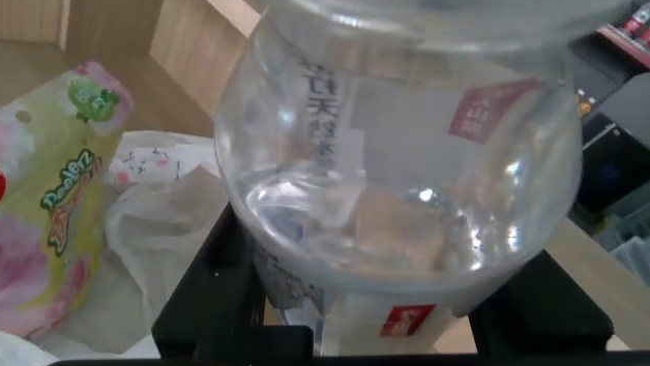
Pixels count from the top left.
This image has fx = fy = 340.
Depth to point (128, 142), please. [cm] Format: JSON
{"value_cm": 35.9}
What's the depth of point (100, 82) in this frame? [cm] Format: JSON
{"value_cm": 25.2}
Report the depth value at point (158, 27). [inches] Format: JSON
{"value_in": 21.5}
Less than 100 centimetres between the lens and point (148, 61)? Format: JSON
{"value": true}
